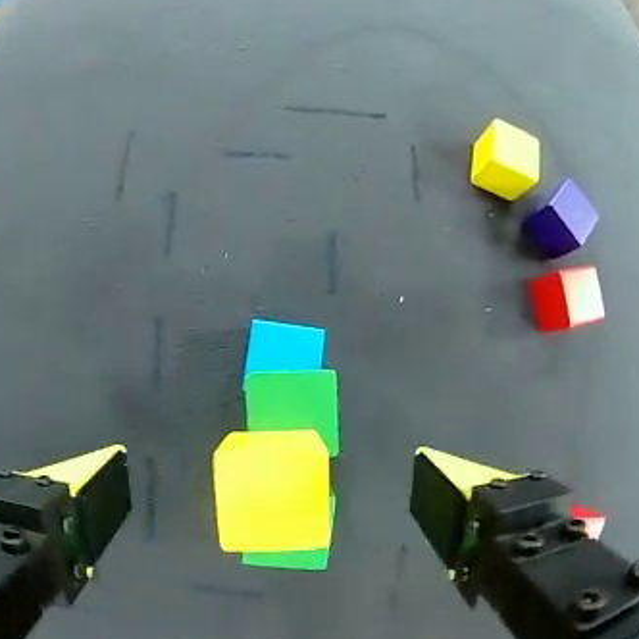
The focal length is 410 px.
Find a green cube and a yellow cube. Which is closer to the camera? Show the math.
Green cube: pixel (285, 401), depth ≈ 13.2 cm
Yellow cube: pixel (505, 151), depth ≈ 17.5 cm
Comparison: 13.2 < 17.5
Answer: green cube
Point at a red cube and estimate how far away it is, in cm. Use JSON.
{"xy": [564, 295], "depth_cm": 16.4}
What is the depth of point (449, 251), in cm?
19.9
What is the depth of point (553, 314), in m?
0.18
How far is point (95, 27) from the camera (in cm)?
23.1
